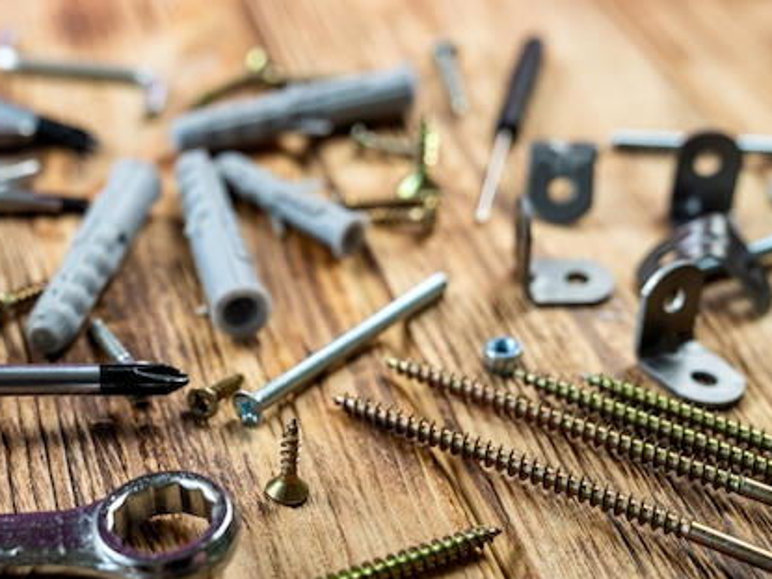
To fit around the gold-colored screw at pixel (248, 79), the fingers should spread 0.3 inches.
Based on the photo, the length of the grey plastic wall anchor at pixel (298, 110) is estimated at 2.2 inches.
Side to side, the width of the grey plastic wall anchor at pixel (298, 110) is about 0.4 inches.
From where the picture was taken, the screwdriver at pixel (510, 121) is about 17.7 inches away.
